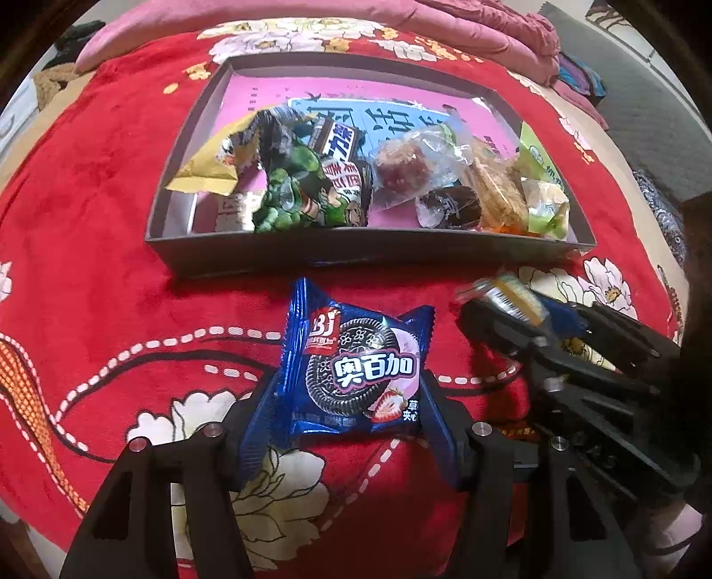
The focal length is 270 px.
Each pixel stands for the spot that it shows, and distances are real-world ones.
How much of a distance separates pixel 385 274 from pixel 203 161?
0.362 ft

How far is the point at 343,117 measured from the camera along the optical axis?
182 mm

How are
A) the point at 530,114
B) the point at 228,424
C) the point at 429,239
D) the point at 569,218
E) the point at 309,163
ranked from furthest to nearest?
the point at 530,114 → the point at 569,218 → the point at 429,239 → the point at 309,163 → the point at 228,424

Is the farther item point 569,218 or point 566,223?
point 569,218

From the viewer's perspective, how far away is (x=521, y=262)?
0.165 metres

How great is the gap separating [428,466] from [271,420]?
0.240ft

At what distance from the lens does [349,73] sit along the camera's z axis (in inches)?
8.03

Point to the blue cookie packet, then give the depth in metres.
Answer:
(356, 369), 0.103 metres

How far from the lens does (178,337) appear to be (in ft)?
0.358

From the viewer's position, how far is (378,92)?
205 millimetres

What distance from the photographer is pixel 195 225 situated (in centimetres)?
12.9

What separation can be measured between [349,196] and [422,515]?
14.8 centimetres

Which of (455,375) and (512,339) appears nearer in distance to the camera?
(512,339)

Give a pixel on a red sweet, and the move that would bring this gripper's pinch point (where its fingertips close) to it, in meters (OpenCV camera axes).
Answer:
[400, 167], offset (0.026, -0.107, -0.002)

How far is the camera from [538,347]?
0.091 meters

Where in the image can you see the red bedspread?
(111, 285)

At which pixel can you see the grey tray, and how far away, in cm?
(370,255), 13.2 cm

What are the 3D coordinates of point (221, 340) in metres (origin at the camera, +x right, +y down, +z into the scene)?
(-0.058, 0.016, 0.113)

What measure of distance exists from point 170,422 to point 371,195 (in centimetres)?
14.8

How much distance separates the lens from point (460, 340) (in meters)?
0.136

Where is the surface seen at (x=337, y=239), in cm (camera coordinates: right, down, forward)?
(-0.6, -2.8, 11.5)
